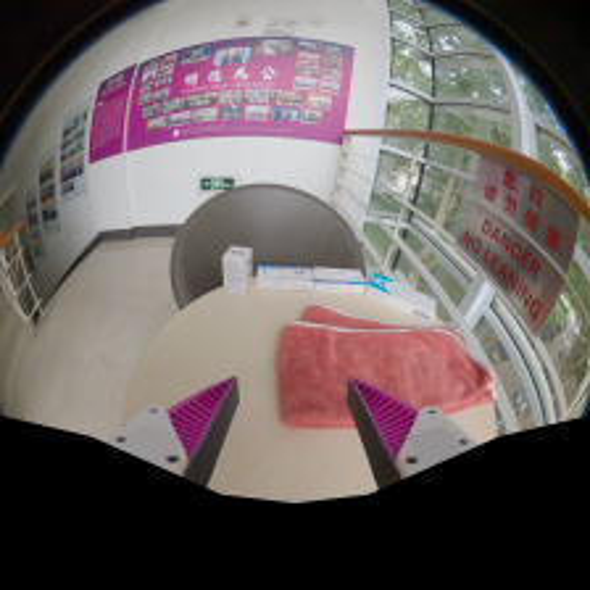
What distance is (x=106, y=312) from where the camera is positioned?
4.123 ft

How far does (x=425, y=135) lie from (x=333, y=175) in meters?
1.456

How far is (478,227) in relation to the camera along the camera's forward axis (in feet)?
1.505

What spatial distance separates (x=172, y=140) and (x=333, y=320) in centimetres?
230.0

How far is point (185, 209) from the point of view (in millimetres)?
2090

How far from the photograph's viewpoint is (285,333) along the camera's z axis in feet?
1.050

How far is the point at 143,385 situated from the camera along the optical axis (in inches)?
9.61

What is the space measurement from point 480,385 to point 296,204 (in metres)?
0.983

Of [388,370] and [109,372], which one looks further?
[109,372]

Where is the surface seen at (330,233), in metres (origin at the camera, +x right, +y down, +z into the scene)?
(0.160, -0.277, 1.015)

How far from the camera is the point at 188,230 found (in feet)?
2.767

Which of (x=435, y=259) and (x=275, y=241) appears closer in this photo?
(x=275, y=241)

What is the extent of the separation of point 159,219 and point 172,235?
0.811ft

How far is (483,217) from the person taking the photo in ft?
1.419

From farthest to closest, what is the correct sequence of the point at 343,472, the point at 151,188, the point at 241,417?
the point at 151,188 > the point at 241,417 > the point at 343,472

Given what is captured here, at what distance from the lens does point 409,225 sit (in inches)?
91.33

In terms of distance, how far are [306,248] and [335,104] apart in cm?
156.2

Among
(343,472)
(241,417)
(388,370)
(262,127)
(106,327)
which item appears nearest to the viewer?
(343,472)

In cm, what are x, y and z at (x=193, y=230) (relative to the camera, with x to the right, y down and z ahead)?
(-41.8, -26.2, 85.8)

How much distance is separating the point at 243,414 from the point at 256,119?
2.157 metres

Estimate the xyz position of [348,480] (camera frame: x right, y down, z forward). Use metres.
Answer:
(0.059, 0.207, 0.185)

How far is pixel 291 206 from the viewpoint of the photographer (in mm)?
1007

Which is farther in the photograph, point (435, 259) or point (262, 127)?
point (435, 259)
